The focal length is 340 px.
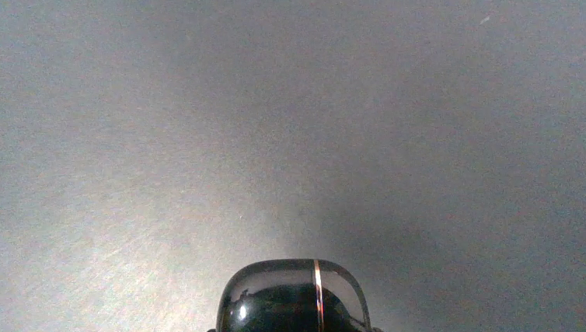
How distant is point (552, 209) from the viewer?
0.600 feet

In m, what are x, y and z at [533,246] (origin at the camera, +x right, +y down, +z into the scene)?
(0.127, 0.042, 0.179)

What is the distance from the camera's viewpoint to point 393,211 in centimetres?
18.2

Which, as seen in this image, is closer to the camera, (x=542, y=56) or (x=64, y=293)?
(x=64, y=293)

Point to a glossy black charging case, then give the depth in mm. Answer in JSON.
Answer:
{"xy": [294, 304], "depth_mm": 88}

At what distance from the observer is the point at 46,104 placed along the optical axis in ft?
0.619

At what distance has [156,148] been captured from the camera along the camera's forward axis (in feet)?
0.609

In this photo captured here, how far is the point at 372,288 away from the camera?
17.5 cm

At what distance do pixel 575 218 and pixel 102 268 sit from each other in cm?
25.3

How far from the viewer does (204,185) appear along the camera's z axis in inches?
7.19

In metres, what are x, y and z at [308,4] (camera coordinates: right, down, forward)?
(0.010, -0.098, 0.202)

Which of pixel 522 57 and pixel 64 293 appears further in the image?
pixel 522 57

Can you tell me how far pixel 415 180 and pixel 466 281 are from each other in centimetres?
5.7

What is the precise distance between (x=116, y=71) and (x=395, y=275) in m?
0.193

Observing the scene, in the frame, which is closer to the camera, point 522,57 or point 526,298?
point 526,298

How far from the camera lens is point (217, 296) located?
173 millimetres

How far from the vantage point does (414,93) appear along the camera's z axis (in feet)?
0.633

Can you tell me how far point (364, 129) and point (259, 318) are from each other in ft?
0.418
